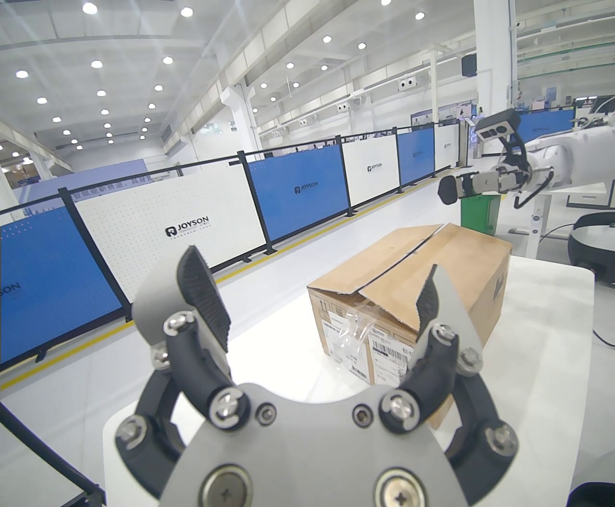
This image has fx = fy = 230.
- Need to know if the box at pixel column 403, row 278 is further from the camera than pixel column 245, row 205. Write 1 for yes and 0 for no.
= 0
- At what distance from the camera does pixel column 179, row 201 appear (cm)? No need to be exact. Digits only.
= 205
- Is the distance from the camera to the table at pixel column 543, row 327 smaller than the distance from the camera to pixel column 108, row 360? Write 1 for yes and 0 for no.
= 1
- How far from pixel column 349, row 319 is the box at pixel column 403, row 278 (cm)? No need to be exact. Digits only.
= 10
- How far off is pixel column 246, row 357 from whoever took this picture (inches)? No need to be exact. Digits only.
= 20
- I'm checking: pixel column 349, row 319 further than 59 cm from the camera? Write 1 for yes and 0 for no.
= 0
